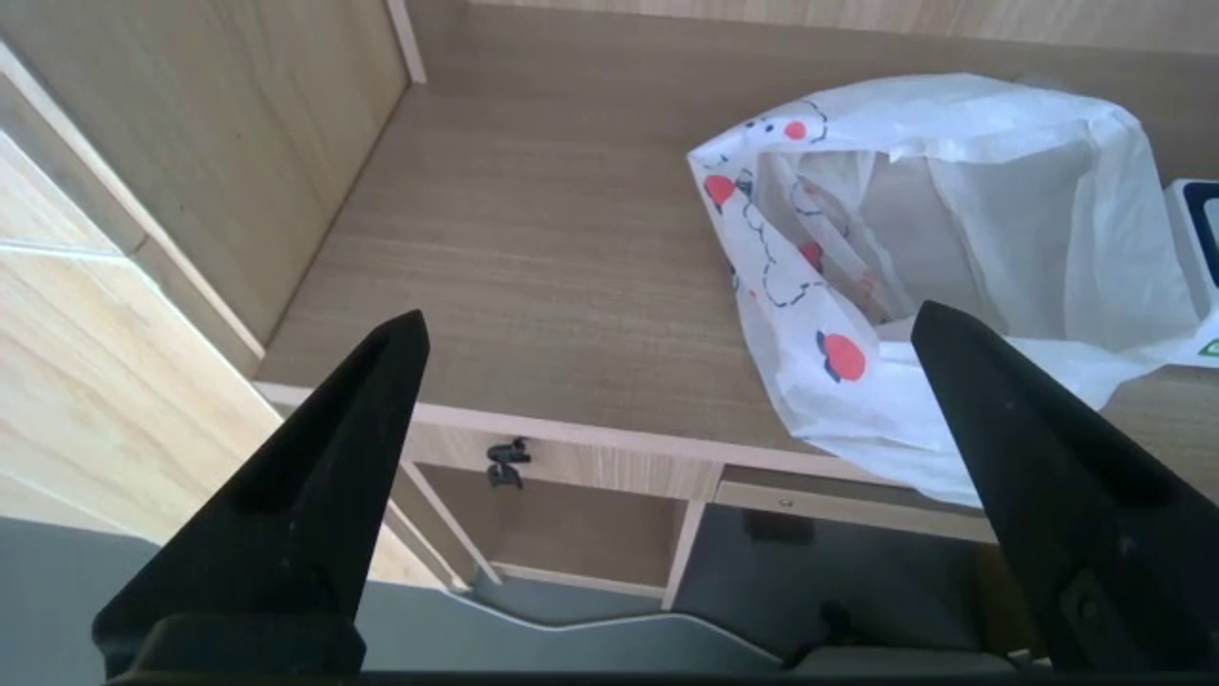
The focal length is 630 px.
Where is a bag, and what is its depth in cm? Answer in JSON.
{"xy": [955, 189], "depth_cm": 49.0}
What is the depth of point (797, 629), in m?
0.992
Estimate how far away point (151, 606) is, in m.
0.068
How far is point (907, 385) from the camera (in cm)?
30.6
